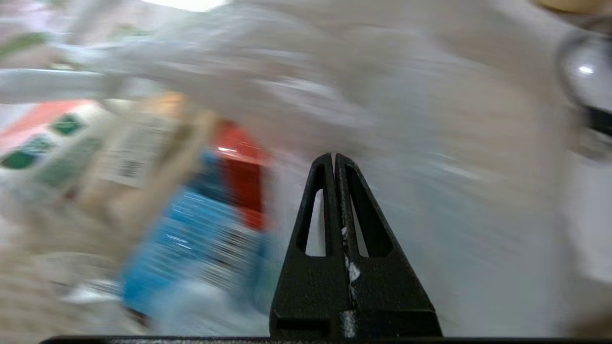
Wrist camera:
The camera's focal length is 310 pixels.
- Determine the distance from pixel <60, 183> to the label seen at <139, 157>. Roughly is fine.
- 2 inches
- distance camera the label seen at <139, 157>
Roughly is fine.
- 9 inches
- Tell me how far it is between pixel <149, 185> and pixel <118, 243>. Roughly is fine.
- 2 inches
